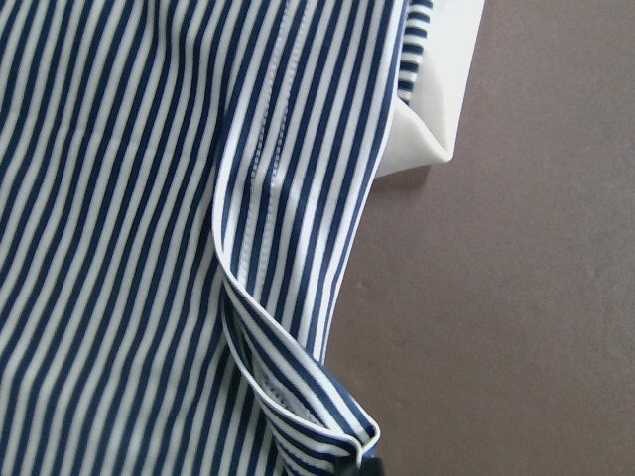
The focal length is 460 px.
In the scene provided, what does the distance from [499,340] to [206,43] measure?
151 mm

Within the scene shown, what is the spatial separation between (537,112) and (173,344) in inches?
6.45

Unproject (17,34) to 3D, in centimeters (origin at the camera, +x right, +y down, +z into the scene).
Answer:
(-10.5, -7.1, 15.9)

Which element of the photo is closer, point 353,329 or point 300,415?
point 300,415

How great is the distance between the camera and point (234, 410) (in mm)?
159

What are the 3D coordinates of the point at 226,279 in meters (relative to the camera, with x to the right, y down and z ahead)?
(-0.030, 0.014, 0.151)

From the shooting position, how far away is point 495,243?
6.94 inches

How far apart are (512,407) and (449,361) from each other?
29 mm

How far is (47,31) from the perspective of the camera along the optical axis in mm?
159

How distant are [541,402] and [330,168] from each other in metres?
0.118

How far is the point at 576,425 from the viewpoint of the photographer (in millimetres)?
172

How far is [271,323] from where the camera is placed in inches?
5.71

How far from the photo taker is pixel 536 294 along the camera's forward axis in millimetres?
176

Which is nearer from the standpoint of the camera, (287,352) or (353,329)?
(287,352)

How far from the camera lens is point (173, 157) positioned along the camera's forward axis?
0.160 m

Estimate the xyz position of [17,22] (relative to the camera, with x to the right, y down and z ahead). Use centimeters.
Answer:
(-10.5, -7.5, 15.9)

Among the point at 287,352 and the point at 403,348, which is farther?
the point at 403,348

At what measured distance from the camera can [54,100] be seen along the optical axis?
0.524 ft

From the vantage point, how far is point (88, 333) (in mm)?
156

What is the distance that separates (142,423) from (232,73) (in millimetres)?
124

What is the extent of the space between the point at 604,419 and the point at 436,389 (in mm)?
66
